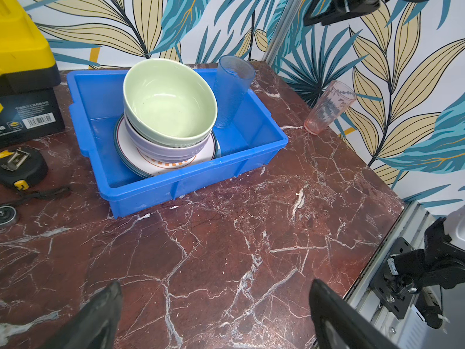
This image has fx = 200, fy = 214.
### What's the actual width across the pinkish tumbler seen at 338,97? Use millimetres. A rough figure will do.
Close to 74 mm.

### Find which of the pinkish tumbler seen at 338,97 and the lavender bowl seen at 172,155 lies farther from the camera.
I think the pinkish tumbler.

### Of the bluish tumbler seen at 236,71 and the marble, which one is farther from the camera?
The bluish tumbler is further.

